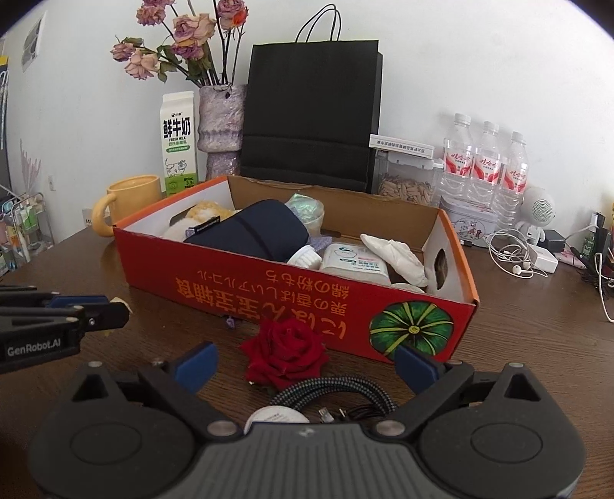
Tell me the distance between the camera and the red rose at (286, 353). Answer in inches. No need to be exact.
=> By my estimate, the red rose at (286, 353) is 7 inches from the camera.
I need the depth offset of the small jar at (307, 209) relative to the white cloth at (395, 253), please. Answer in inches. No need to be exact.
=> Compared with the white cloth at (395, 253), the small jar at (307, 209) is farther from the lens by 3 inches.
Camera distance of the wipes pack at (353, 261)? Answer in inches. No need to be exact.
=> The wipes pack at (353, 261) is at a depth of 10 inches.
Which of the dark pouch at (250, 230) and the point at (277, 112) is at the front, depth-wise?
=> Comparing the dark pouch at (250, 230) and the point at (277, 112), the smaller distance from the camera belongs to the dark pouch at (250, 230).
I'd like to know the distance between the red rose at (286, 353) and the small jar at (307, 209). Answer in inches. No need to be exact.
=> In the real scene, the red rose at (286, 353) and the small jar at (307, 209) are separated by 9 inches, point to point.
Relative to the point at (267, 432), how far back does the point at (273, 395) sit? Answer in inches. No need to be exact.
=> With the point at (267, 432) set to zero depth, the point at (273, 395) sits at 5 inches.
Tell me if the point at (238, 110) is nearer to the camera than 10 inches. Reply YES or NO.
=> NO
